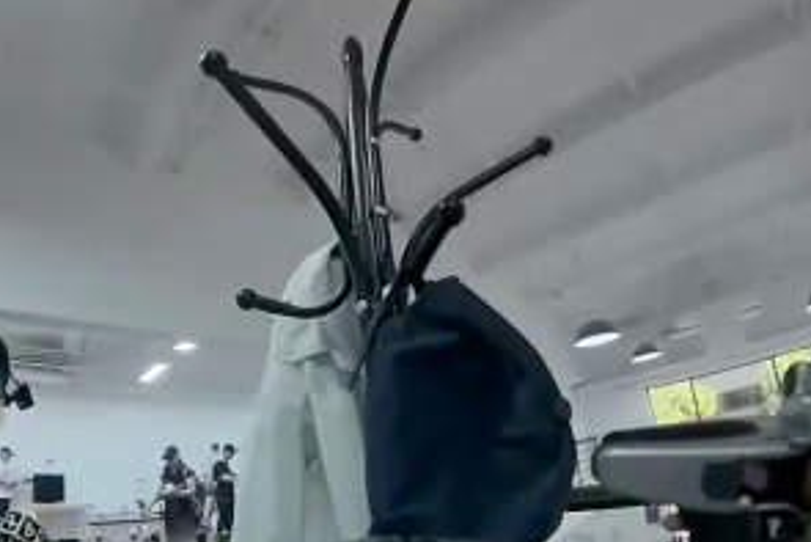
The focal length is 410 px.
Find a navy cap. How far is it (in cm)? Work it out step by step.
Location: (468, 441)
Edges: (367, 415), (570, 415)
Span in the image = 570 - 367 = 203 px
Physical span ≈ 13.3 cm
Depth = focal length · physical span / span in the image = 410 · 13.3 / 203 = 26.9 cm
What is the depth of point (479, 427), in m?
0.26
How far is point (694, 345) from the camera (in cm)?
562.0
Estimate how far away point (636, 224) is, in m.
4.39
